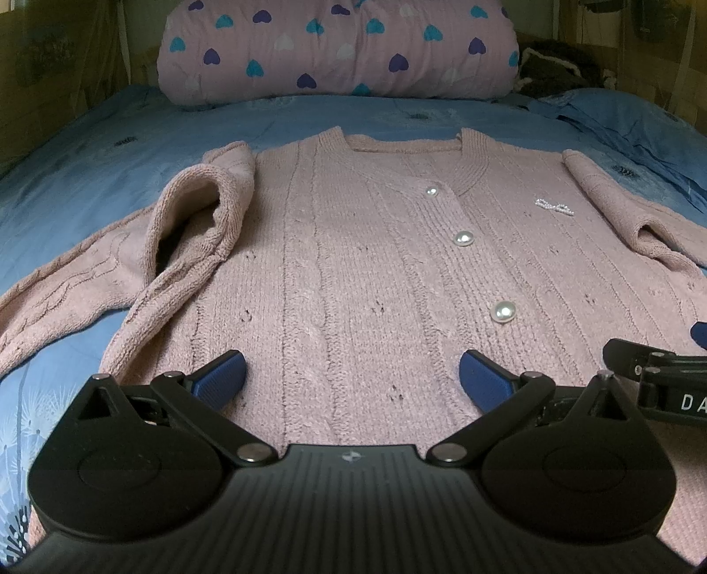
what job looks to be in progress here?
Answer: Probably folding a cardigan.
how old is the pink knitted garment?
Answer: Can't tell from the photo.
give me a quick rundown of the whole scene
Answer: A pink knitted cardigan with pearl-like buttons is laid out on a blue patterned bedsheet, its sleeves partly bunched at the sides. A rolled pink bundle with heart prints sits behind it. Black gripper jaws with blue pads are in the foreground, and part of another black device shows at the right edge.
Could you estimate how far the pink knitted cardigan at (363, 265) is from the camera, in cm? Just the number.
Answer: 20.5
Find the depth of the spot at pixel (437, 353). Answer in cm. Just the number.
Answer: 15.4
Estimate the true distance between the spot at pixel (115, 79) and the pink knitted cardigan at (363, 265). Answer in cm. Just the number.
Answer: 165.3
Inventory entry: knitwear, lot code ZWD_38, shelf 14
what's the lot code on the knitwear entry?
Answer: The lot code is ZWD_38.
